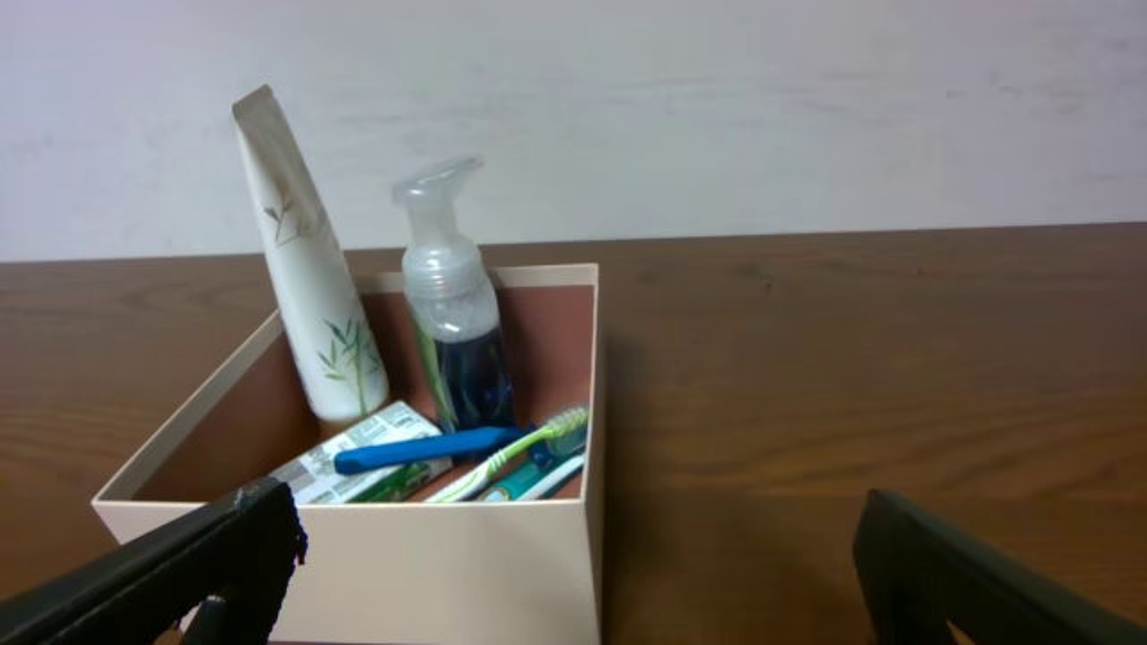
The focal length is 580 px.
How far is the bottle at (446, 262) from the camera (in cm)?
30.7
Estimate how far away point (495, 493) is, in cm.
29.6
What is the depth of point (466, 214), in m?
0.611
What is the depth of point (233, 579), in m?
0.080
